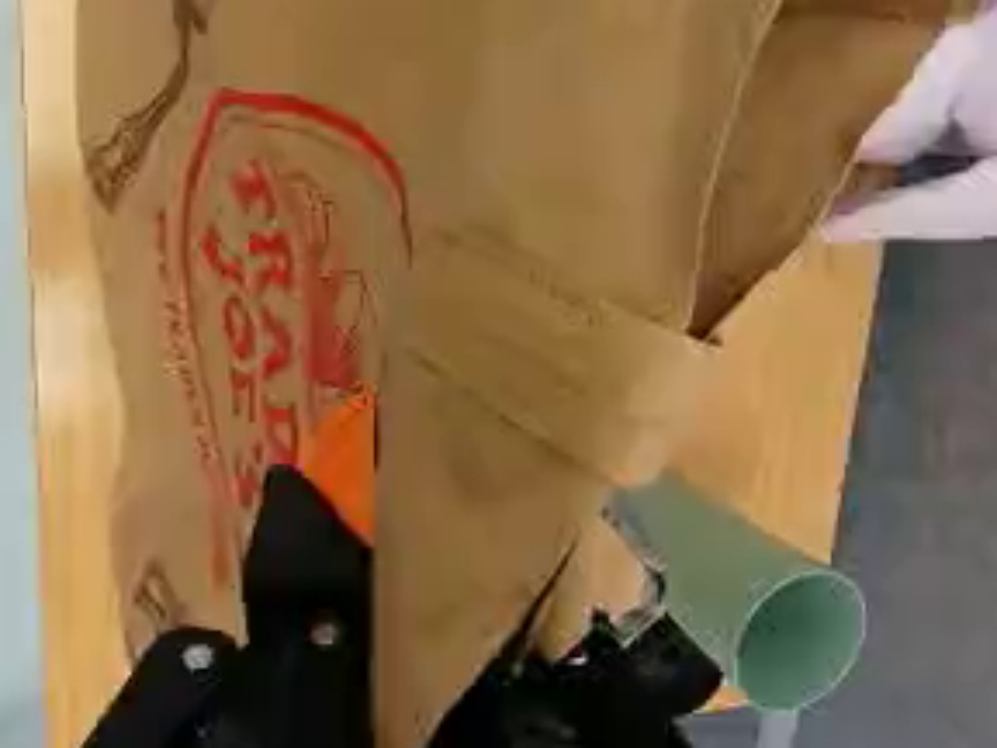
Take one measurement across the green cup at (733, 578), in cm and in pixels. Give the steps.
True span ≈ 7.4 cm
Edges: (697, 642), (761, 531)
Apparent span = sqrt((761 - 697)^2 + (642 - 531)^2) = 128 px
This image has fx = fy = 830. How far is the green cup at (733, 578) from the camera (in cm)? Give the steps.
Distance from the camera = focal length * true span / apparent span = 830 * 7.4 / 128 = 48.0 cm
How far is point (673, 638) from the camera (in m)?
0.636
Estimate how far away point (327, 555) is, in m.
0.133
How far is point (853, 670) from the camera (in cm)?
71.7
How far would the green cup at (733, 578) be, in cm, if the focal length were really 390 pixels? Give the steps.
Distance from the camera = focal length * true span / apparent span = 390 * 7.4 / 128 = 22.5 cm
